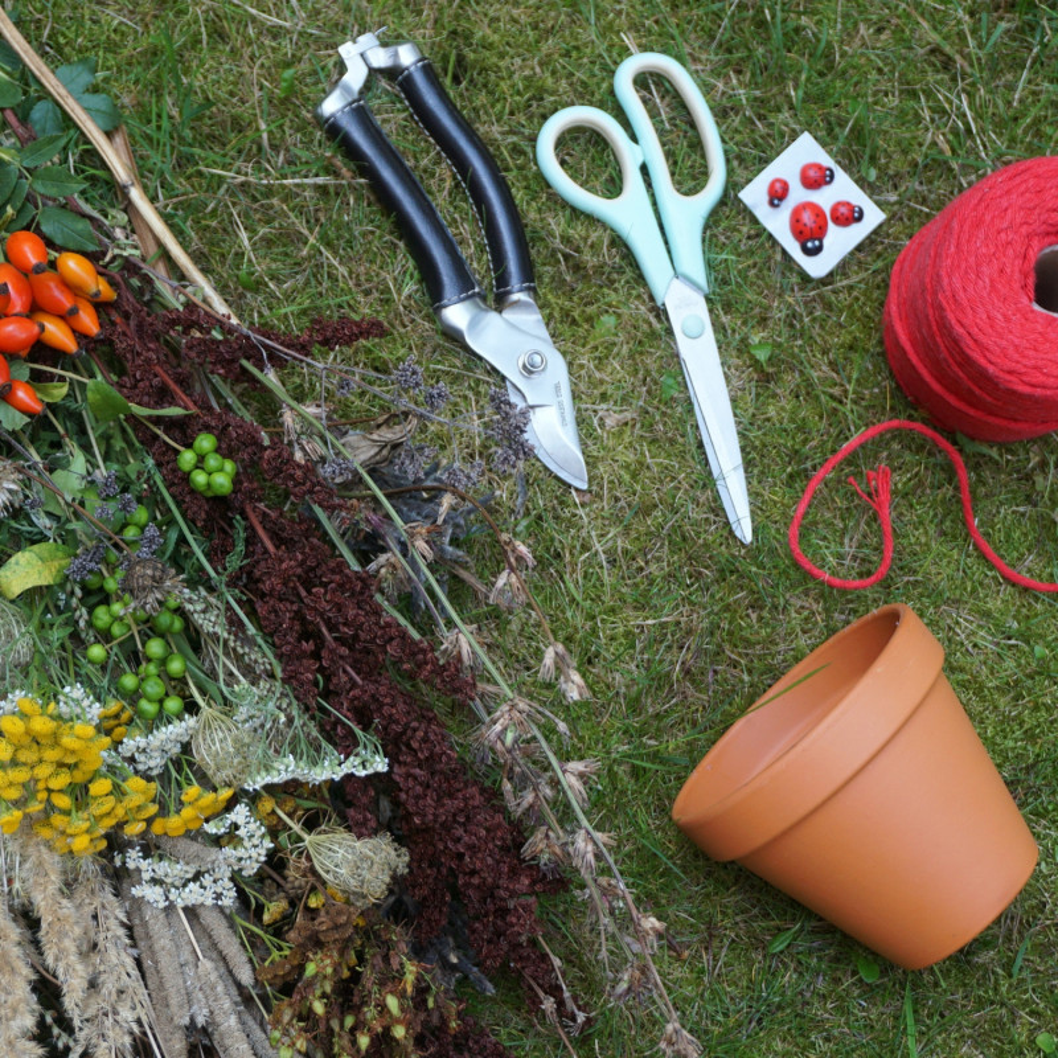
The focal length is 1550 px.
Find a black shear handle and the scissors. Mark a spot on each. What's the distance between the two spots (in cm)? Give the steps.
Black shear handle: pixel (474, 179), depth: about 63.7 cm
Scissors: pixel (660, 258), depth: about 65.0 cm
Difference in the image plane: about 8.3 cm
Depth difference = 65.0 - 63.7 = 1.3 cm
Total distance = sqrt(difference in the image plane^2 + depth difference^2) = sqrt(8.3^2 + 1.3^2) = 8.4 cm
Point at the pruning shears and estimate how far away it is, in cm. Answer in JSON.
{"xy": [441, 251], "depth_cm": 63.2}
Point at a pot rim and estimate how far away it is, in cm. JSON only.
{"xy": [815, 746], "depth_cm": 56.3}
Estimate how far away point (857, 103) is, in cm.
66.5
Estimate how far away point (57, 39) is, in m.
0.639
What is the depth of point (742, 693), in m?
0.659
